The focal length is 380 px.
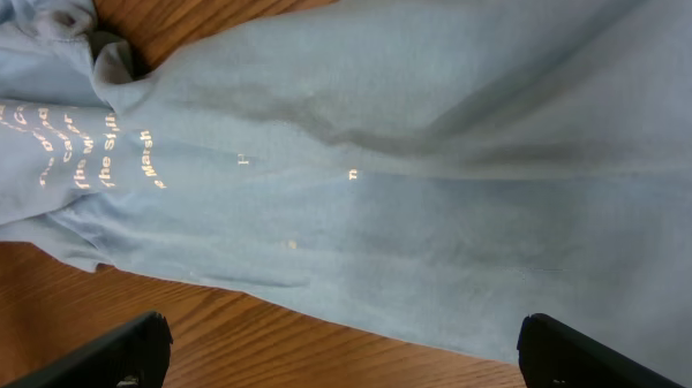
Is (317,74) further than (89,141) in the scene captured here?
No

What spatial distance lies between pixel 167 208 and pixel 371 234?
147 mm

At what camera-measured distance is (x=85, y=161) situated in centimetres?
23.2

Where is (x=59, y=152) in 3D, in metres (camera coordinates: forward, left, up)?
(0.239, 0.185, 0.027)

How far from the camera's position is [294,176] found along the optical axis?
0.733 ft

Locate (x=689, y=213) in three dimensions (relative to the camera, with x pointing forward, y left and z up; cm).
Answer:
(17.0, -15.6, -0.9)

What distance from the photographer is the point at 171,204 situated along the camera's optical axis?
0.26 m

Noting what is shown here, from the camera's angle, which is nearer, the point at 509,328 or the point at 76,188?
the point at 509,328

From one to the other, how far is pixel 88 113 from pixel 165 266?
12.5 centimetres

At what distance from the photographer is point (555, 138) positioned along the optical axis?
0.576 feet

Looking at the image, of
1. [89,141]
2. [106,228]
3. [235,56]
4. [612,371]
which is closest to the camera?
[612,371]

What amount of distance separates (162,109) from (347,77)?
90 millimetres

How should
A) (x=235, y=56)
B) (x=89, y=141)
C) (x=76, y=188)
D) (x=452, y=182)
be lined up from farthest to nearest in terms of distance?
(x=76, y=188) → (x=89, y=141) → (x=452, y=182) → (x=235, y=56)

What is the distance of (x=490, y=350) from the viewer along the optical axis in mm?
223

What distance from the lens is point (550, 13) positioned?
0.16 metres

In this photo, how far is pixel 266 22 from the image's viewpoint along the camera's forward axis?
176mm

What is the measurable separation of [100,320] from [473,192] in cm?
33.6

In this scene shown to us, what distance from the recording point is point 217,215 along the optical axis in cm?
25.0

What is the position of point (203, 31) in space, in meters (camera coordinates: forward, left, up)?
(0.211, 0.081, 0.092)

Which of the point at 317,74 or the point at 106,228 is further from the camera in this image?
the point at 106,228

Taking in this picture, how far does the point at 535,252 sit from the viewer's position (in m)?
0.20

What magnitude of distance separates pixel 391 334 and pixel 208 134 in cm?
16.5

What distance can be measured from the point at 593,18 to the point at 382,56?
9.1cm
